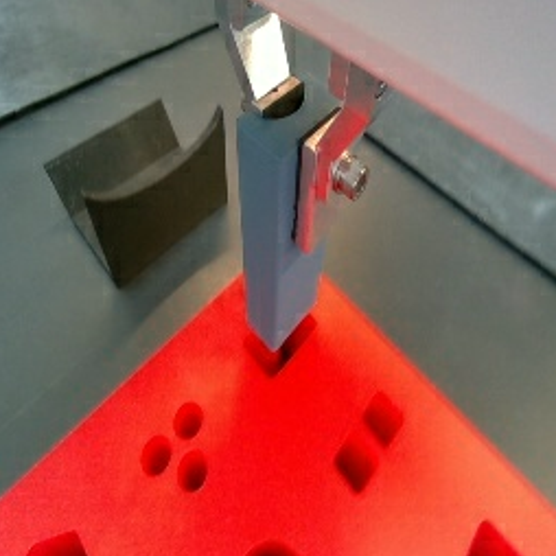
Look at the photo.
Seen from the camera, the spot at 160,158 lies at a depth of 34.2 cm.
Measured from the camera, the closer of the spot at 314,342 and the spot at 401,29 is the spot at 401,29.
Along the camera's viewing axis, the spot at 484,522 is 16.8 cm out.
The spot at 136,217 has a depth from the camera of 25.7 cm.
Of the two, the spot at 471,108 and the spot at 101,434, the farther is the spot at 101,434.
